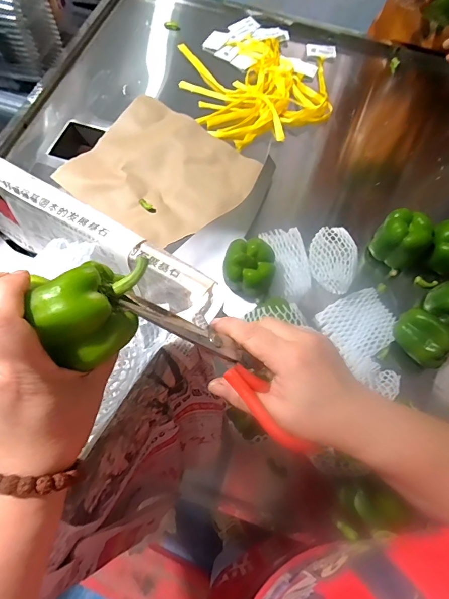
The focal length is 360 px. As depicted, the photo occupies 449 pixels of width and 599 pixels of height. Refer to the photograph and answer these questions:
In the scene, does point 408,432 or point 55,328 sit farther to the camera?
point 408,432

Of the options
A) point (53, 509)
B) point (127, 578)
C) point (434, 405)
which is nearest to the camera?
point (53, 509)

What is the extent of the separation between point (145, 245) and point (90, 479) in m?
0.230

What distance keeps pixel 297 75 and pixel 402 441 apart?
87.0cm

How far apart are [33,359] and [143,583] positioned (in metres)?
1.167

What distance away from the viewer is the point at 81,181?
703 millimetres

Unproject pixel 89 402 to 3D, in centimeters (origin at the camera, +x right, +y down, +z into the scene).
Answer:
(-9.2, 7.0, 24.3)

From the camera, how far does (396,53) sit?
0.941 meters

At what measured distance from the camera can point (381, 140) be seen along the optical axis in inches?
43.00

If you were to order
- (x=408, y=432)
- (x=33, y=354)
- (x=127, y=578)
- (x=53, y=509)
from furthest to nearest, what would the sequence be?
1. (x=127, y=578)
2. (x=408, y=432)
3. (x=53, y=509)
4. (x=33, y=354)

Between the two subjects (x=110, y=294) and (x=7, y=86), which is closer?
(x=110, y=294)

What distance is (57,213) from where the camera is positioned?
39.5 centimetres

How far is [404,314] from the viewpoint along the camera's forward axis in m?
0.601

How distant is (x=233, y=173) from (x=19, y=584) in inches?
27.06

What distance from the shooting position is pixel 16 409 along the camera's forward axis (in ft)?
0.672

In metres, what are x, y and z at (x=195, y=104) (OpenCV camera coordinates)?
(-0.066, -0.441, 0.815)

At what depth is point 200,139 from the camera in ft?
2.509

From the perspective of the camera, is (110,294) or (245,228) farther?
(245,228)

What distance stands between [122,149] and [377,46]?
776 millimetres

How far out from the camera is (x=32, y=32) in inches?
30.30

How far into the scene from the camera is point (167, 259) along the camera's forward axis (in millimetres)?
385

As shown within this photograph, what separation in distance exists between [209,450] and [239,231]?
372 millimetres

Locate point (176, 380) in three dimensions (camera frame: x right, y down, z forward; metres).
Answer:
(-0.044, 0.075, 0.331)
